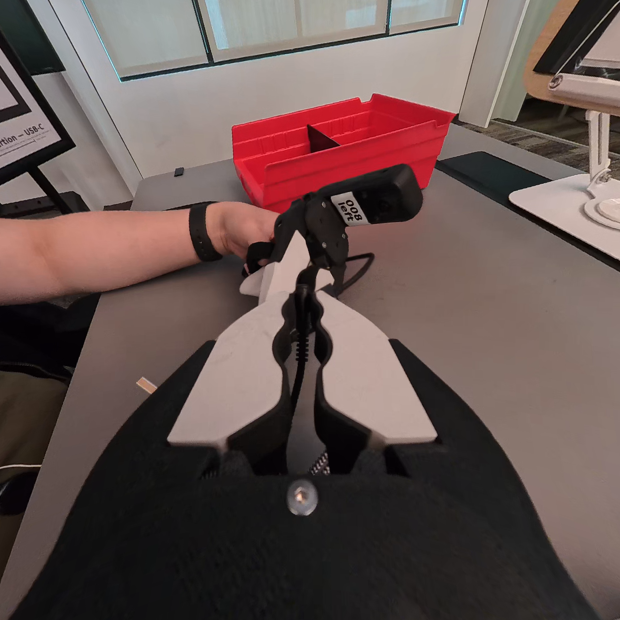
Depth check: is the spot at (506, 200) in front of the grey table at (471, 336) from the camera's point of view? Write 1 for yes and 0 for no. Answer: 0
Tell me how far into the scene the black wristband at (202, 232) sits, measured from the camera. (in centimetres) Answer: about 31.1 cm
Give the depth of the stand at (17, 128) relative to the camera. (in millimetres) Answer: about 601 mm
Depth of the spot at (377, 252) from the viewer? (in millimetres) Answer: about 354 mm
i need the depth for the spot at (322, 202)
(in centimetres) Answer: about 26.1 cm
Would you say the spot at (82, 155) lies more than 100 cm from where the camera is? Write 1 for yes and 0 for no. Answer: 1
